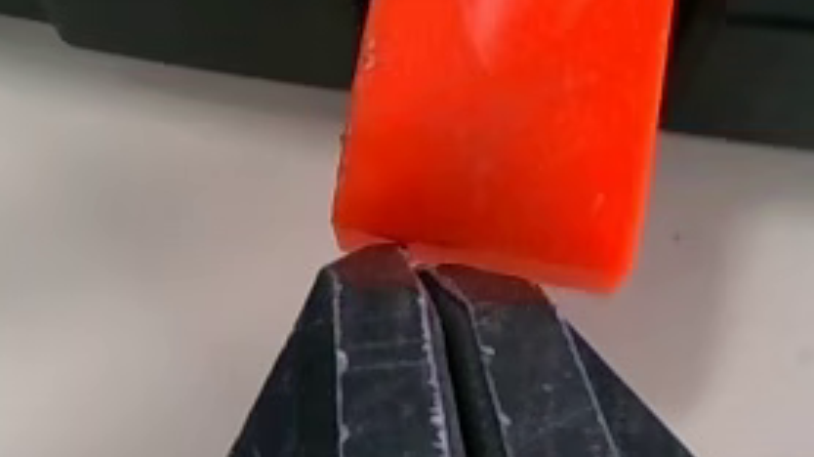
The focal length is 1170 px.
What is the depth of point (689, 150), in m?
0.14
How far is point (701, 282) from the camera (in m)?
0.14
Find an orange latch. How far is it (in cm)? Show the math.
Location: (510, 74)
Endpoints: (363, 21), (666, 72)
Size in the image = √((666 - 363)² + (72 - 21)²) = 307 px
True size ≈ 2.8 cm
Depth = focal length · true size / size in the image = 1170 · 2.8 / 307 = 10.7 cm
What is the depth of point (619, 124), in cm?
10.6
